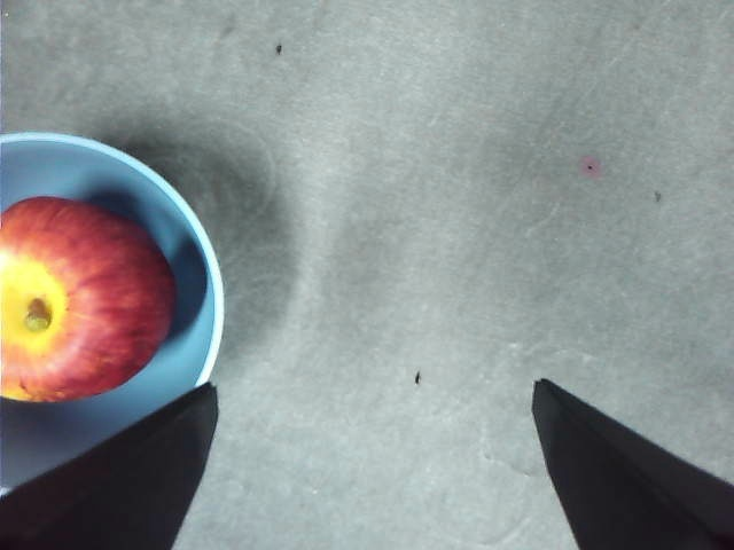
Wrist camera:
- vertical error from the tool axis to the bowl at [172, 229], wrist view: Up 9 mm.
- the apple at [80, 298] side-to-side offset from the gripper axis: Left 95 mm.
- the bowl at [172, 229] offset from gripper (L/R): Left 89 mm.
- fingertips to the apple at [80, 298] along approach axis: 48 mm.
- the apple at [80, 298] offset above or below gripper aim (wrist camera): Up 5 mm.
- remaining TCP advance to the bowl at [172, 229]: 111 mm.
